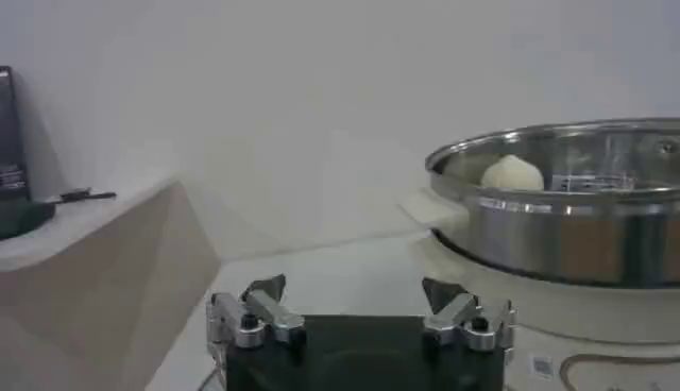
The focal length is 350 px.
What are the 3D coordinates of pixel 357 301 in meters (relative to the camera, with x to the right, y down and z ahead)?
(0.031, 0.165, 0.549)

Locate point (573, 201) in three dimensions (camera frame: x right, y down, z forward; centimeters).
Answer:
(16.9, 0.4, 25.0)

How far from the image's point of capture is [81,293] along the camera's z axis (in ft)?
2.608

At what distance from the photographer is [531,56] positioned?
0.633 meters

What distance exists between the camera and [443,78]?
2.133ft

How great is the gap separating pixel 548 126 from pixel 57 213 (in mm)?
721

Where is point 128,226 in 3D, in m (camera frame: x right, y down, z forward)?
(-0.449, 0.066, 0.746)

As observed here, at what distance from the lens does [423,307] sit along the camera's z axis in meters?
0.503

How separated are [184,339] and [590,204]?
0.545 metres

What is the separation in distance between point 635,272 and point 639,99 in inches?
22.67

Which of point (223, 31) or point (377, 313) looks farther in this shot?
point (223, 31)

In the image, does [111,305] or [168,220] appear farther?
[111,305]

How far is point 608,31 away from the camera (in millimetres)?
613

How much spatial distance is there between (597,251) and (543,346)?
0.107 meters

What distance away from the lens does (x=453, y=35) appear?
62.8cm

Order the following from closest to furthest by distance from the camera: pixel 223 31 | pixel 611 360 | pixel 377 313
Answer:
pixel 611 360, pixel 377 313, pixel 223 31

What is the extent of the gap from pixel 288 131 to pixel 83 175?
17.20 inches

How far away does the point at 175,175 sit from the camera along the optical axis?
716mm

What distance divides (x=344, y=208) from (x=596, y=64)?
0.536m

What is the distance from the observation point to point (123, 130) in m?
0.689

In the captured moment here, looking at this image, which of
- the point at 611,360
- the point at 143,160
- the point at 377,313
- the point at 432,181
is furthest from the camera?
the point at 143,160

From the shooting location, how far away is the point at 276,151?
697mm
